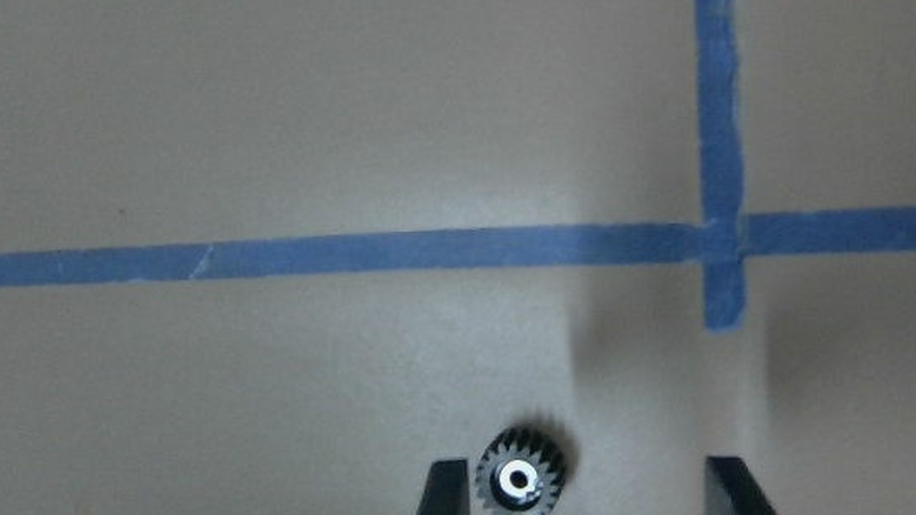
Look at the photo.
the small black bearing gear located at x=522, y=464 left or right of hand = left
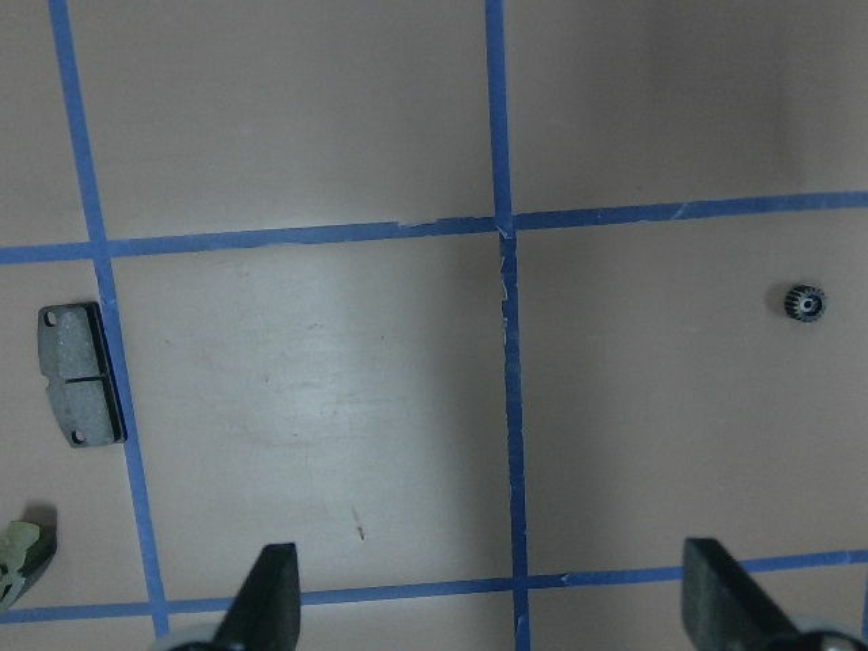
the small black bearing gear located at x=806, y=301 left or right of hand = right
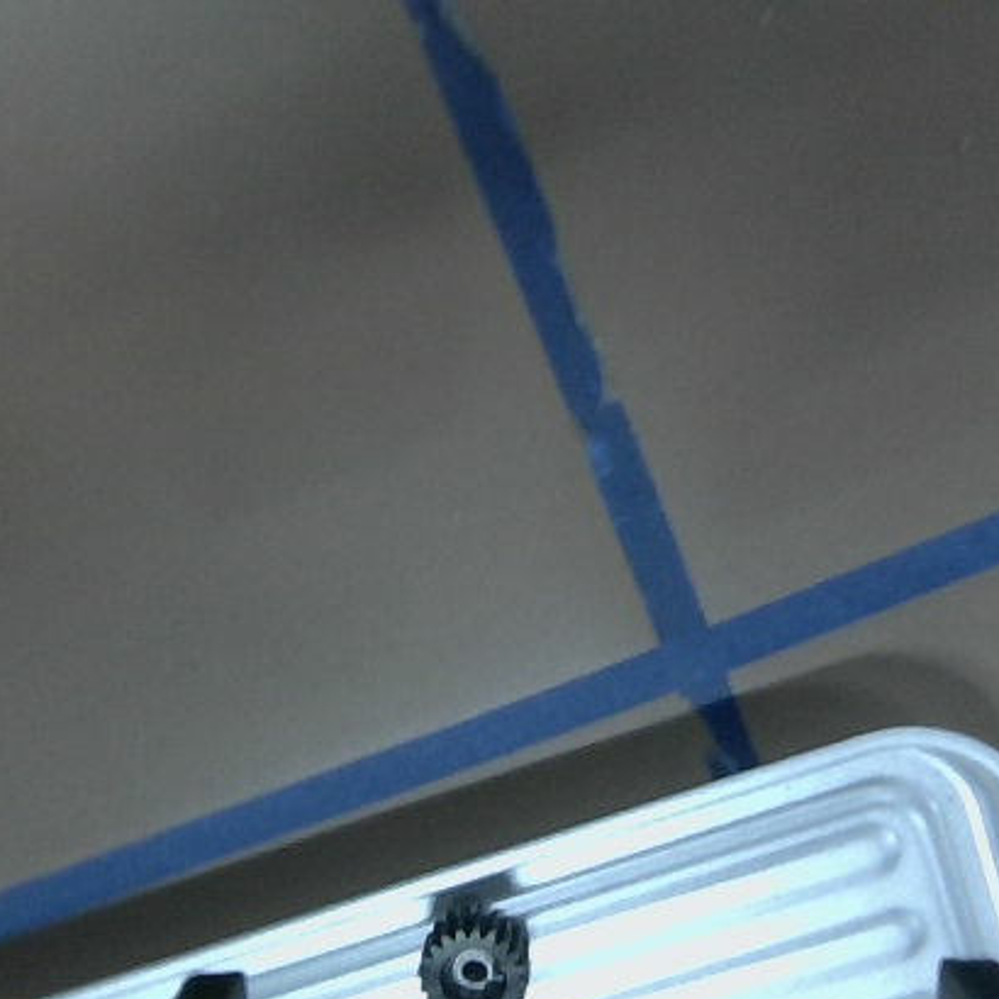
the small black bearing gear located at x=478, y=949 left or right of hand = left
